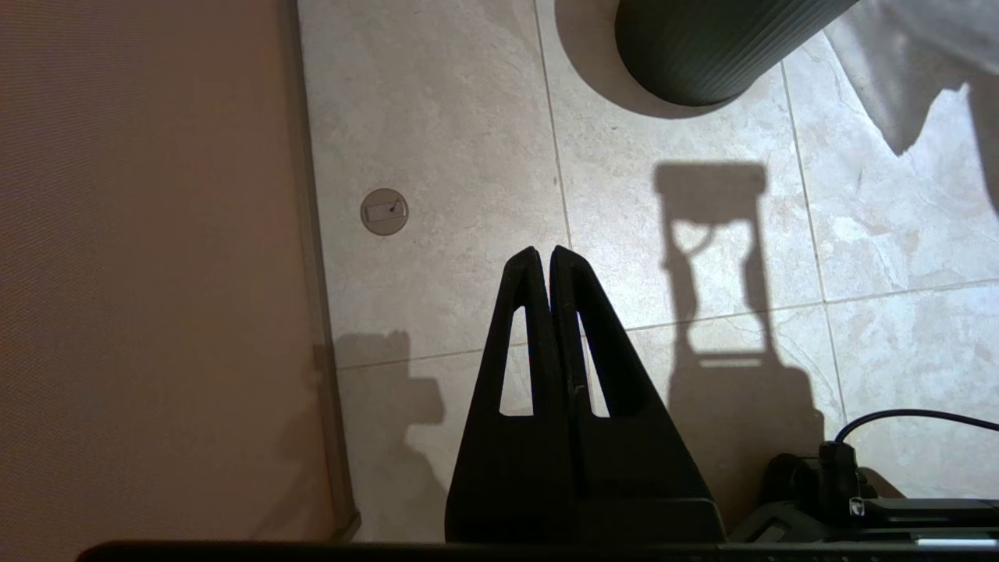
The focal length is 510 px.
<question>i need the depth for the small round floor plate</question>
<answer>63.0cm.</answer>
<question>Could a parallel gripper set to 4cm close around the small round floor plate?</question>
<answer>No.</answer>
